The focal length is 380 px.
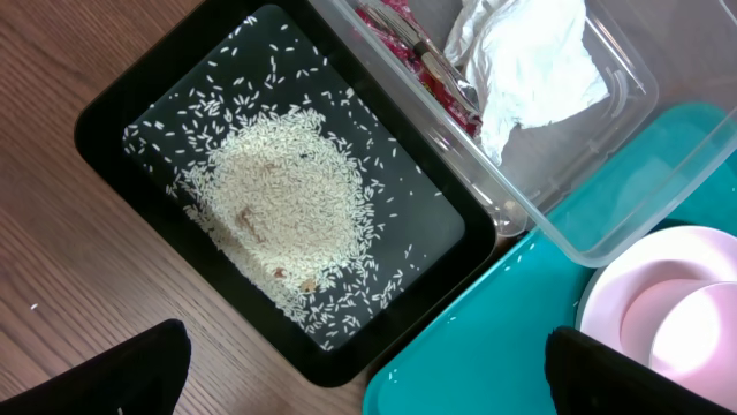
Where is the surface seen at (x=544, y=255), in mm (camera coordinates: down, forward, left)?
(41, 331, -155)

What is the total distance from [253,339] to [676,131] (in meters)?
0.412

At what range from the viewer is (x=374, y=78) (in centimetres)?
28.5

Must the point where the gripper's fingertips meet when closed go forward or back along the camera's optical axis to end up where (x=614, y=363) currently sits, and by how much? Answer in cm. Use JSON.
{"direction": "back", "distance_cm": 2.3}

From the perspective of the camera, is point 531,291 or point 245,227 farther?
point 531,291

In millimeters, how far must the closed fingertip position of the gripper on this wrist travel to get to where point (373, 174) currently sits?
224

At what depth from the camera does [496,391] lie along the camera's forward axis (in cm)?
34.0

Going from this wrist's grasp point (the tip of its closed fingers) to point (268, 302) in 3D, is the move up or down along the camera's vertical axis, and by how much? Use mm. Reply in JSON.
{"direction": "down", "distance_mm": 45}

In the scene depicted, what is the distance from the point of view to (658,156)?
0.329 meters

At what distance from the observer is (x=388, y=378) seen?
1.083 feet

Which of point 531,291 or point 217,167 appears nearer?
point 217,167

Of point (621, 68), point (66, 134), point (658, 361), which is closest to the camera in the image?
point (66, 134)

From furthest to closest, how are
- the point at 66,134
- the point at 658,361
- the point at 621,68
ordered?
1. the point at 658,361
2. the point at 621,68
3. the point at 66,134

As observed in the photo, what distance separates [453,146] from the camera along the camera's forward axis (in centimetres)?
28.7

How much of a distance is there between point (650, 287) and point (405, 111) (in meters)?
0.266

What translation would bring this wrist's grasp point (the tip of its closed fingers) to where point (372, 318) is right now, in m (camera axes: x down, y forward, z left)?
(0.061, 0.229, -0.003)

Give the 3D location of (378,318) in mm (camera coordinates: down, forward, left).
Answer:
(95, 323, -7)

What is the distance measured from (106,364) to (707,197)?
45.0cm

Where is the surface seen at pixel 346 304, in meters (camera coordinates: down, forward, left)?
(0.082, 0.321, 0.020)

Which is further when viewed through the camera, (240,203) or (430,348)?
(430,348)

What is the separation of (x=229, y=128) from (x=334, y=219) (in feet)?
0.363

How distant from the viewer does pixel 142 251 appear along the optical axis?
1.002 ft

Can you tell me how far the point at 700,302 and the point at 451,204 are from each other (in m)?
0.256

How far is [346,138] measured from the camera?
1.000 ft

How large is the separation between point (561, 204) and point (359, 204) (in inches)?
6.70

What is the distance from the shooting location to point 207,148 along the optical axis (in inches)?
11.70

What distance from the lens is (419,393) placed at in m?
0.334
